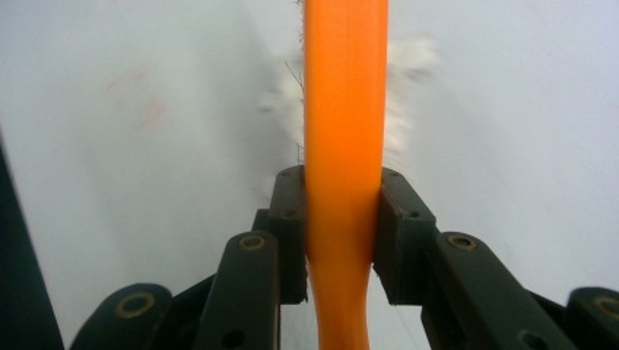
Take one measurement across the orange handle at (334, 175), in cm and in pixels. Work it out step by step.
Real size ≈ 2.1 cm
Edges: (305, 175), (380, 175)
Size in pixels = 380 − 305 = 75 px
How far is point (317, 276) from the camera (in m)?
0.10
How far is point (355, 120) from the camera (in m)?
0.09
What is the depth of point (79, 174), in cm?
22.4
